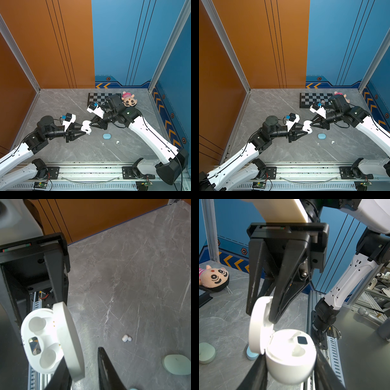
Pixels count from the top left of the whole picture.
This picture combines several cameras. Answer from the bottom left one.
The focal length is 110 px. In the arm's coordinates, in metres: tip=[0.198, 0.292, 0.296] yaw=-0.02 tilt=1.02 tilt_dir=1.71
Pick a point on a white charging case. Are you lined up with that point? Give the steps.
White charging case: pixel (42, 341)
Spot straight below the gripper: (84, 352)
Offset right in the image ≈ -0.031 m
Offset up in the image ≈ 0.007 m
Image right, in the arm's axes = (cos(yaw), sin(yaw)) = (cos(-0.02), sin(-0.02)) = (1.000, -0.020)
Image up, in the arm's axes = (-sin(yaw), cos(yaw)) = (0.020, 1.000)
Move = offset right · image right + offset up · image up = -0.031 · (1.000, -0.020) + 0.007 · (0.020, 1.000) = (-0.031, 0.008) m
New position = tip + move = (0.198, 0.292) + (-0.031, 0.008) = (0.167, 0.300) m
Distance to move = √((-0.031)² + 0.008²) = 0.032 m
Lined up (within 0.02 m)? 0.032 ≥ 0.02, so no
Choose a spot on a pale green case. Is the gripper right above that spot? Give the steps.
Pale green case: pixel (178, 364)
Spot straight below the gripper: (84, 352)
Offset right in the image ≈ 0.174 m
Offset up in the image ≈ -0.018 m
Image right, in the arm's axes = (cos(yaw), sin(yaw)) = (cos(-0.02), sin(-0.02)) = (1.000, -0.020)
Image up, in the arm's axes = (-sin(yaw), cos(yaw)) = (0.020, 1.000)
Move = offset right · image right + offset up · image up = 0.174 · (1.000, -0.020) + (-0.018) · (0.020, 1.000) = (0.174, -0.021) m
New position = tip + move = (0.198, 0.292) + (0.174, -0.021) = (0.372, 0.271) m
Distance to move = √(0.174² + (-0.021)²) = 0.175 m
Lined up (within 0.02 m)? 0.175 ≥ 0.02, so no
